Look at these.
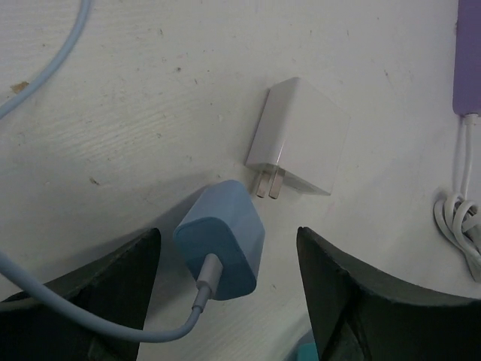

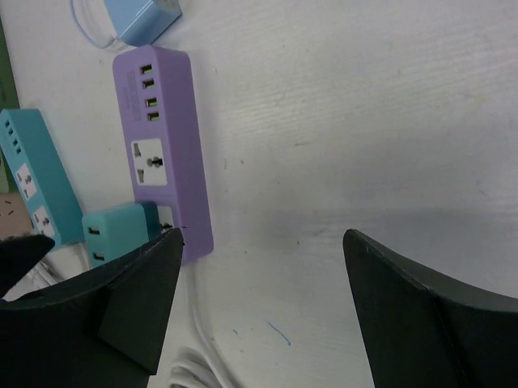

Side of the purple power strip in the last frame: left.
